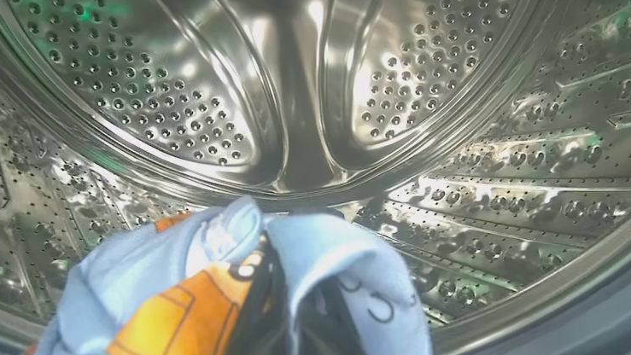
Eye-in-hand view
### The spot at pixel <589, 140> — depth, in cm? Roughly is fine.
31 cm

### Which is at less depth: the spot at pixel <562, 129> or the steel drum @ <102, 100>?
the spot at pixel <562, 129>

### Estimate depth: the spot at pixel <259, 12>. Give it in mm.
366 mm

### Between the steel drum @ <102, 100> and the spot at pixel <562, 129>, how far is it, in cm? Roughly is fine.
40 cm

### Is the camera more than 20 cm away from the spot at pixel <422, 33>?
yes

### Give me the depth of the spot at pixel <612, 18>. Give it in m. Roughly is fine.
0.32 m

